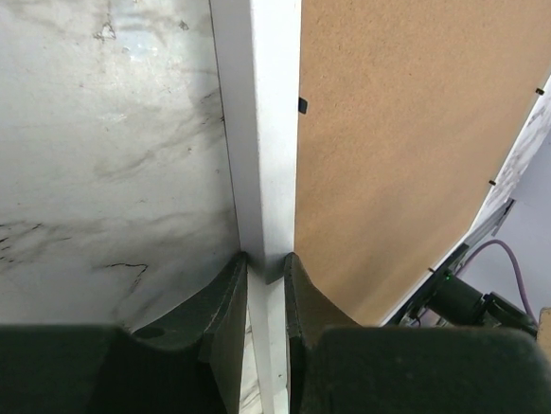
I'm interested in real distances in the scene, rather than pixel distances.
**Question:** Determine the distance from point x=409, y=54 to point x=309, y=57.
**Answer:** Around 0.068 metres.

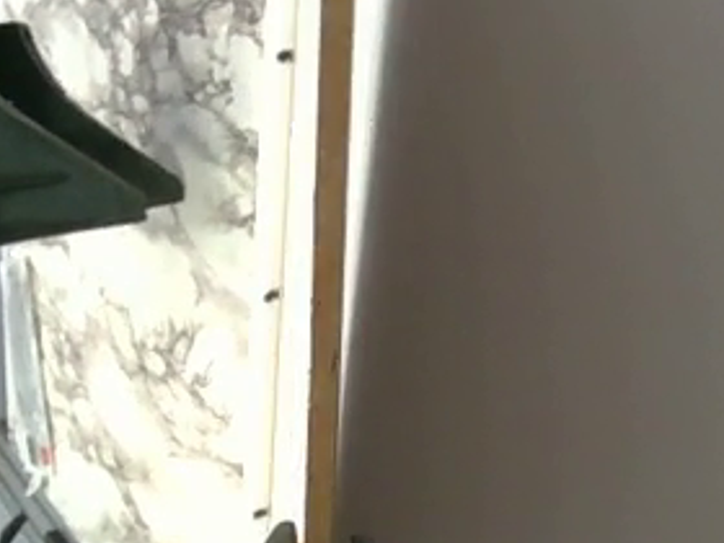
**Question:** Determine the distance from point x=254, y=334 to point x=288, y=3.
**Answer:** Around 0.148 metres.

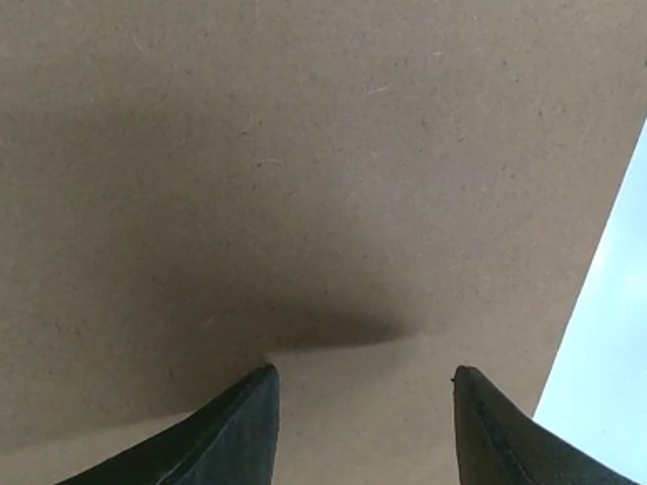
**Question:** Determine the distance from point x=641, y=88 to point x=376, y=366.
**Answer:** Around 0.092 metres.

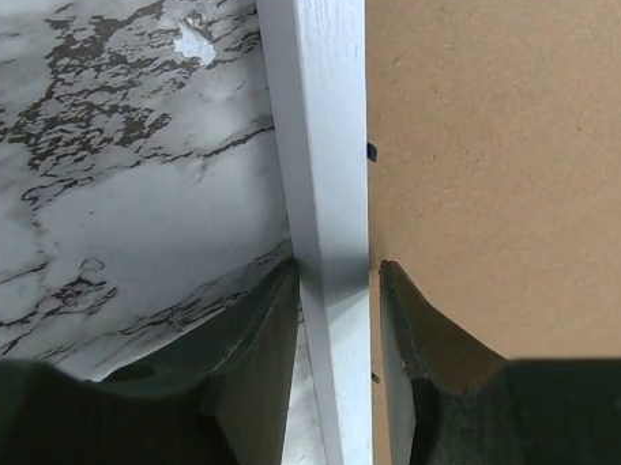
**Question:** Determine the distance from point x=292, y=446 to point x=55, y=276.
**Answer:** Around 0.138 metres.

